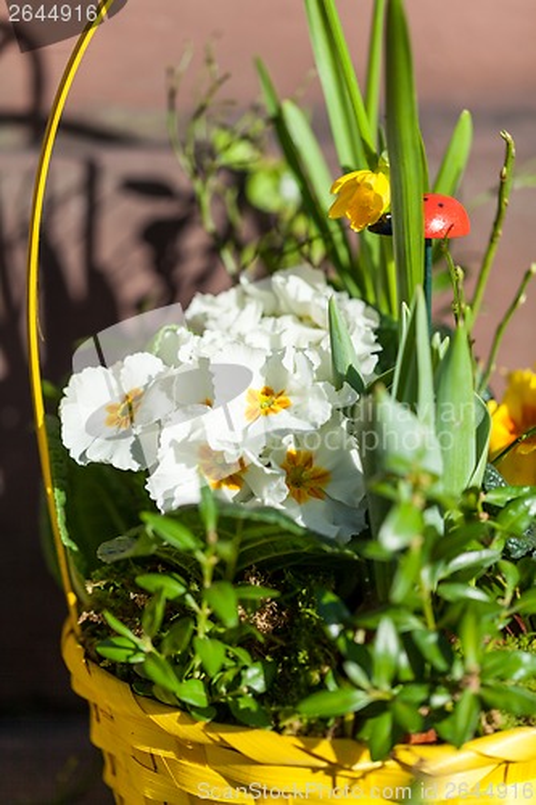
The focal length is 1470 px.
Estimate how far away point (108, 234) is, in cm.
66.6
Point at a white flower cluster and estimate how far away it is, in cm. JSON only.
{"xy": [237, 403], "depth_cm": 47.3}
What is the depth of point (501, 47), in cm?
64.5
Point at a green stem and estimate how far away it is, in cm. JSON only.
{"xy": [494, 226], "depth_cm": 51.7}
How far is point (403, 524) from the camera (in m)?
0.39
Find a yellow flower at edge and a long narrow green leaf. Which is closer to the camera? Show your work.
Yellow flower at edge: at (361, 198), depth ≈ 47.8 cm
Long narrow green leaf: at (303, 182), depth ≈ 59.9 cm
Depths: 47.8 < 59.9
Closer to the camera: yellow flower at edge
